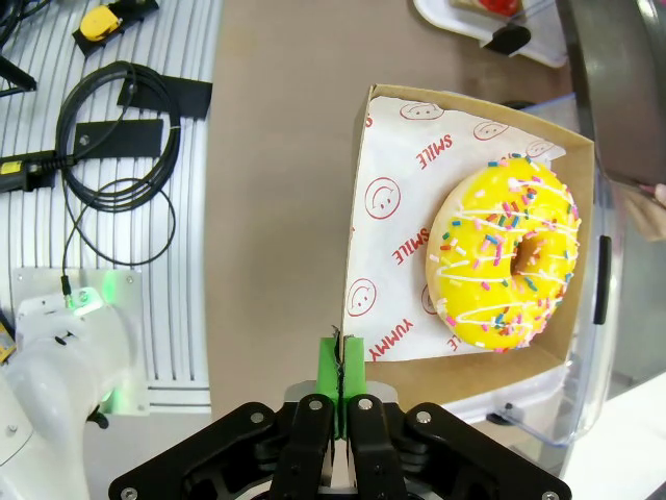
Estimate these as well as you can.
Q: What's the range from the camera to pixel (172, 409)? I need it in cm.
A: about 55.0 centimetres
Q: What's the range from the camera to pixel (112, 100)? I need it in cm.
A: about 48.3 centimetres
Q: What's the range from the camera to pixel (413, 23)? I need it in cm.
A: about 45.5 centimetres
